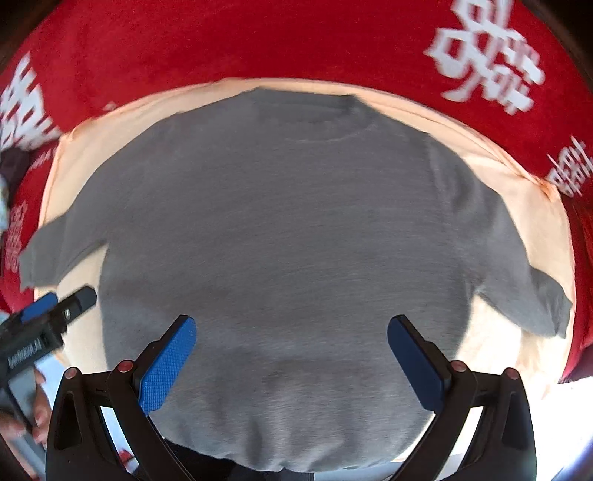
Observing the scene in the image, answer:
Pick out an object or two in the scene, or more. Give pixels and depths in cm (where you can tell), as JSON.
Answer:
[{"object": "peach cloth", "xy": [526, 222]}, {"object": "small grey T-shirt", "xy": [282, 237], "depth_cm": 20.7}]

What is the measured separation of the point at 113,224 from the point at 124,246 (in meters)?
0.047

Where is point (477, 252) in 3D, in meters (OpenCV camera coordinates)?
(0.223, 0.002, 0.200)

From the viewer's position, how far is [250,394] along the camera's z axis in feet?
0.610

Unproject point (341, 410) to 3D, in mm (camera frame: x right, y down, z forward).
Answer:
(52, 154, 177)

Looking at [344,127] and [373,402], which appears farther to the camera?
[344,127]

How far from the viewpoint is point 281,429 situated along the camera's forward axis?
17.9 centimetres

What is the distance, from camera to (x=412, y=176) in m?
0.217

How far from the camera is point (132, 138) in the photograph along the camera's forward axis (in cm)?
26.9

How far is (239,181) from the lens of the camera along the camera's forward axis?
22.4cm

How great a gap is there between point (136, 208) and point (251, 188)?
14.2cm

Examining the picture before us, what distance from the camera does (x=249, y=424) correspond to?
0.601 ft

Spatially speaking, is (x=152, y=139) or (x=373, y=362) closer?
(x=373, y=362)

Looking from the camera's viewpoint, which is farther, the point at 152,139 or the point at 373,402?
the point at 152,139

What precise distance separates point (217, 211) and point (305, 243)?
93 millimetres

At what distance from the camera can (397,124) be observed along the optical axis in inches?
9.06

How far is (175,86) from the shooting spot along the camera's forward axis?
0.253 meters

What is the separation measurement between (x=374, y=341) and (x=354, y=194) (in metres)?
0.143
